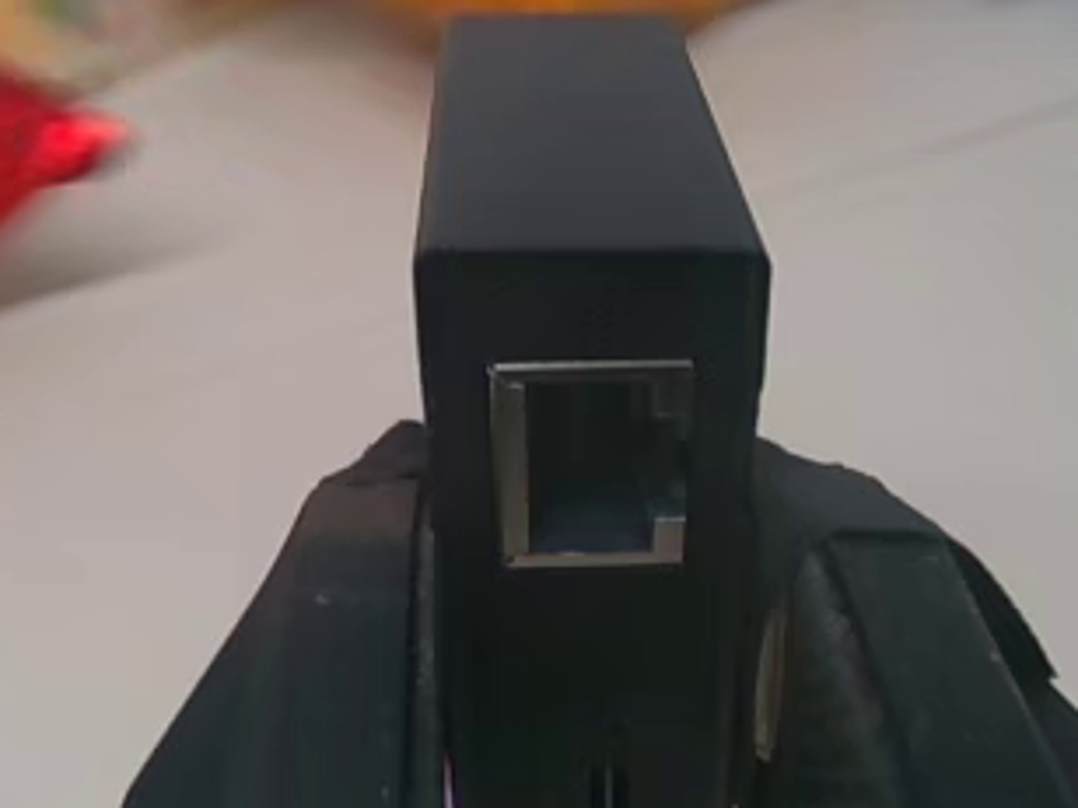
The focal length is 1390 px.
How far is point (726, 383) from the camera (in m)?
0.07
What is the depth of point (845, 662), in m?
0.07
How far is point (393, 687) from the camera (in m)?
0.07
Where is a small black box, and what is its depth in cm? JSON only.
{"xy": [589, 253], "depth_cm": 7.2}
